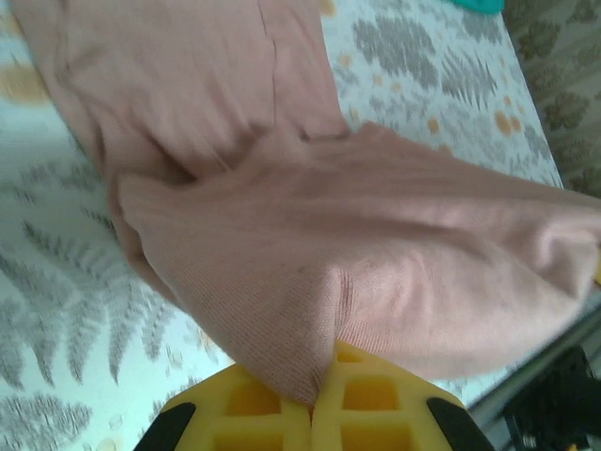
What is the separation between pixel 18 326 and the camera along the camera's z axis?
19.0 centimetres

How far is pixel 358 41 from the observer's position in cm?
40.5

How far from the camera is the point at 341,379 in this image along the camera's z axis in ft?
0.23

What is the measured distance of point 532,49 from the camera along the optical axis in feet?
2.18

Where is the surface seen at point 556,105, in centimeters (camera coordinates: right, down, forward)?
(45.1, -21.5, 64.6)

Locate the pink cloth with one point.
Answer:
[310, 311]

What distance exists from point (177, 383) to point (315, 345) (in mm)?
182

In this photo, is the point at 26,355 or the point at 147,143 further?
the point at 147,143

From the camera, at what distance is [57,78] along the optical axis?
0.23 metres

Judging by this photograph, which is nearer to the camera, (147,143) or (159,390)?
(159,390)

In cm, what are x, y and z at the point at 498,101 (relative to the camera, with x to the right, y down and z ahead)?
(29.8, -19.2, 55.6)

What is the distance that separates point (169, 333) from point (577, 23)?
0.78 metres

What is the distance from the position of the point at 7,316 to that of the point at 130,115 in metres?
0.14

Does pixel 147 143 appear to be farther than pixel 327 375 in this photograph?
Yes

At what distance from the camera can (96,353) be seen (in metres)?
0.20

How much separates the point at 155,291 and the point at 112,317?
0.091 feet

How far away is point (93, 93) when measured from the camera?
0.23 metres

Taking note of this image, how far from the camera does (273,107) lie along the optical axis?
30.9 centimetres
